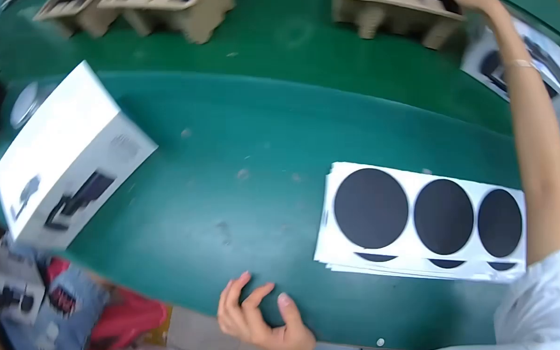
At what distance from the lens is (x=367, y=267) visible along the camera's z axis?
1.016 feet

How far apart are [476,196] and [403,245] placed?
132 mm

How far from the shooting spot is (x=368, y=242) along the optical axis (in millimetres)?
312

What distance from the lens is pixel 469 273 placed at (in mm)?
298

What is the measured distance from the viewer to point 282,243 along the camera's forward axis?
14.07 inches

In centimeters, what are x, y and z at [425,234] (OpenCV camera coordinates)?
(17.8, 6.9, 31.2)

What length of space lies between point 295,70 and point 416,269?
342 mm

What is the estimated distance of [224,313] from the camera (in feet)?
0.974

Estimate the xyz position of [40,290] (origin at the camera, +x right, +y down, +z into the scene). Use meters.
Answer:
(-0.563, 0.265, 0.457)

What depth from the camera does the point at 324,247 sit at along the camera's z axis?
12.82 inches

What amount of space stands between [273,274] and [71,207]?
0.950 feet

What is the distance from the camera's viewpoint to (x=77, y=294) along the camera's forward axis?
0.505m

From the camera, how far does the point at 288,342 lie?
0.910 ft

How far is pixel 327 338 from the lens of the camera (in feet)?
1.017

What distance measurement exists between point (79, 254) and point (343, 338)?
0.420 metres

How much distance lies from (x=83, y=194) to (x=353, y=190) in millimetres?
352

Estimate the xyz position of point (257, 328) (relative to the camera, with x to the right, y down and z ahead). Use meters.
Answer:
(-0.023, 0.164, 0.275)
